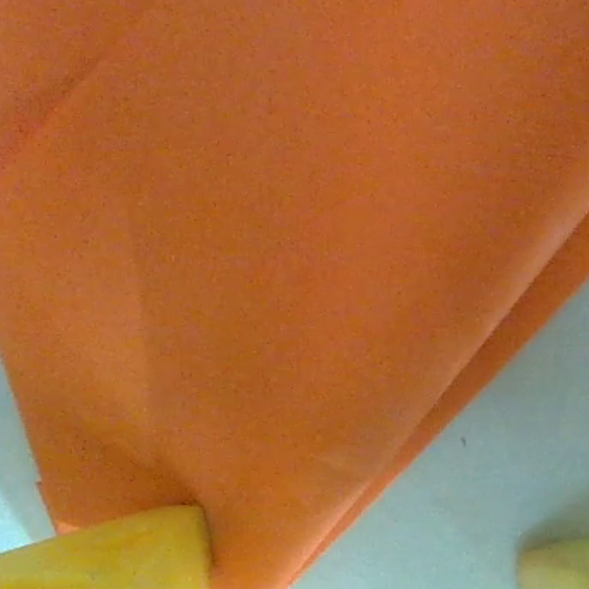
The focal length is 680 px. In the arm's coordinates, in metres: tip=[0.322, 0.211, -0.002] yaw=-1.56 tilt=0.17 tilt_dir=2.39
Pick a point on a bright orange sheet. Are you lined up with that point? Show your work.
Bright orange sheet: at (298, 146)
Going straight down, the gripper lands at: (390, 536)
Offset right in the image ~ -0.009 m
Offset up in the image ~ 0.056 m
Image right, in the arm's axes = (cos(yaw), sin(yaw)) = (cos(-1.56), sin(-1.56)) = (0.011, -1.000)
Image up, in the arm's axes = (-sin(yaw), cos(yaw)) = (1.000, 0.011)
Move = offset right * image right + offset up * image up = -0.009 * (0.011, -1.000) + 0.056 * (1.000, 0.011) = (0.056, 0.010) m
Goal = tip + move = (0.322, 0.211) + (0.056, 0.010) = (0.378, 0.221) m
Distance to move = sqrt(0.056**2 + 0.010**2) = 0.057 m
Lined up (within 0.02 m)? 0.057 >= 0.02, so no
